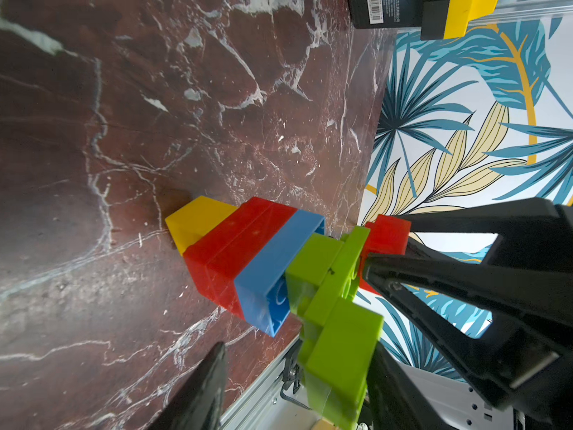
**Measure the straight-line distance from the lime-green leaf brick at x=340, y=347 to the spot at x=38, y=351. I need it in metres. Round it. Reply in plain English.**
In the real scene, the lime-green leaf brick at x=340, y=347 and the spot at x=38, y=351 are separated by 0.15 m, point to point.

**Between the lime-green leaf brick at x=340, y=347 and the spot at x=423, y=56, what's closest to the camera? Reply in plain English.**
Comparing the lime-green leaf brick at x=340, y=347 with the spot at x=423, y=56, the nearer to the camera is the lime-green leaf brick at x=340, y=347.

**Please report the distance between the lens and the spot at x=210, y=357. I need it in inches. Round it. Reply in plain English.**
Relative to the camera, the spot at x=210, y=357 sits at a depth of 3 in.

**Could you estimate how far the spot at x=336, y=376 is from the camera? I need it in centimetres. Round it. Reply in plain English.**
The distance from the camera to the spot at x=336, y=376 is 8 cm.

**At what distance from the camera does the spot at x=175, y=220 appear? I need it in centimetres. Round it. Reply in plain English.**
From the viewpoint of this photo, the spot at x=175, y=220 is 16 cm away.

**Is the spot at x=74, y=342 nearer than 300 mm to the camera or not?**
yes

